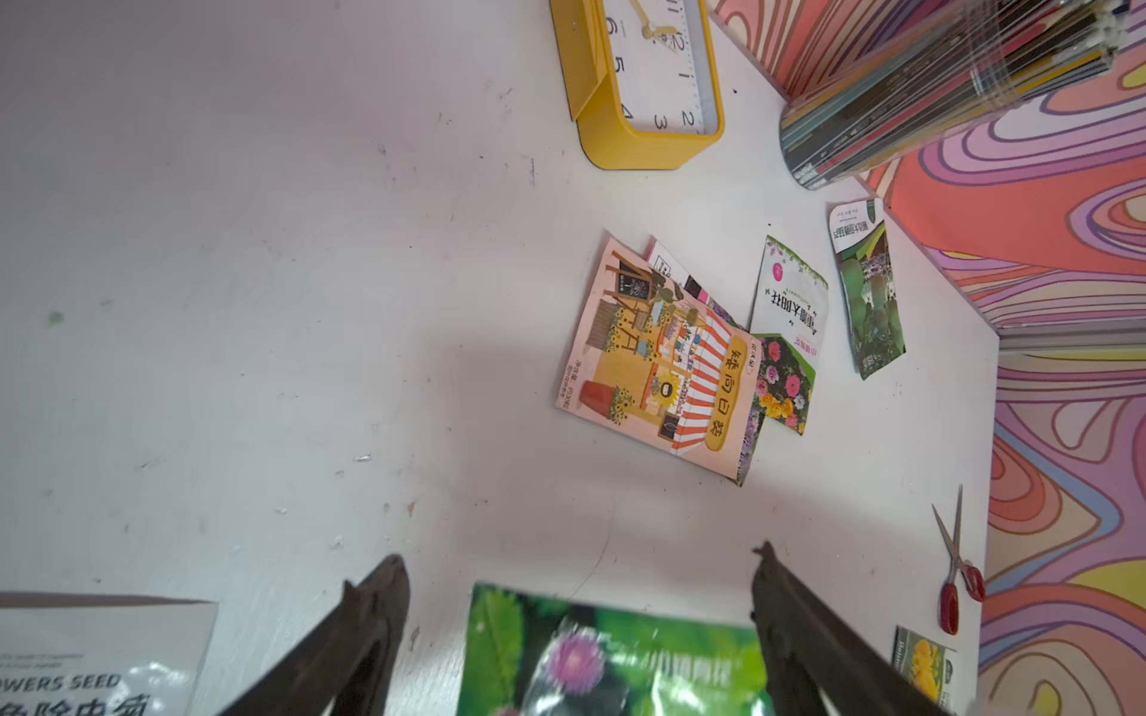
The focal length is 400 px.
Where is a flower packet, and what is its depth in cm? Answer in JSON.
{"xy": [788, 327], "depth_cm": 37.6}
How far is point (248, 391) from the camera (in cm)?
18.1
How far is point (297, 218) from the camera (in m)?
0.192
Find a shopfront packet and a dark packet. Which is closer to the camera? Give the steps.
Shopfront packet: at (658, 366), depth: about 29.4 cm
Dark packet: at (867, 293), depth: about 44.1 cm
Compare the depths: 29.4 < 44.1
Closer: shopfront packet
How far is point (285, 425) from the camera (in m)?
0.187
